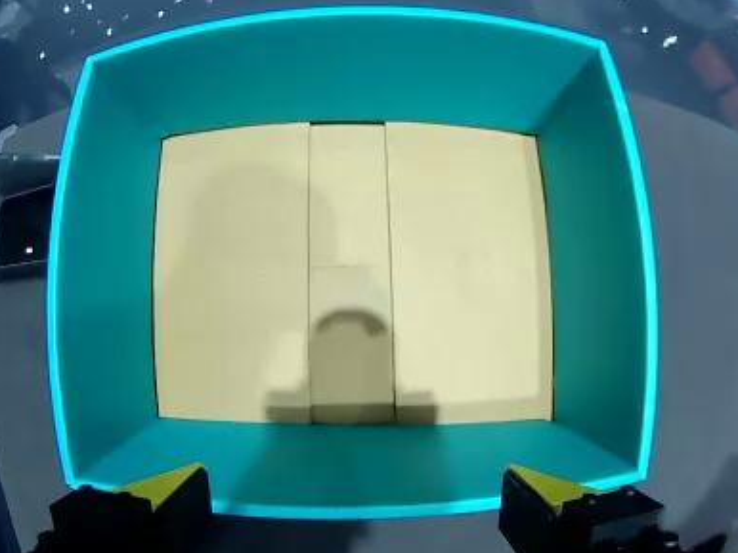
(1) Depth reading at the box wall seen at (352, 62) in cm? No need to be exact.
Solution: 26 cm.
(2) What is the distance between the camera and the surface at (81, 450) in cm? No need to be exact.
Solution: The camera is 20 cm from the surface at (81, 450).
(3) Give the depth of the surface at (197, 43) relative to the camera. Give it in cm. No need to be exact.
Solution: Depth: 22 cm.
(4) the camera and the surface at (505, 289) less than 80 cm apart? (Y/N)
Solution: Y.
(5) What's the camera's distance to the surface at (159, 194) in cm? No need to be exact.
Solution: Looks like 34 cm.
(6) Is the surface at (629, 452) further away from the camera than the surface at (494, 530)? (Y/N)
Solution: N.
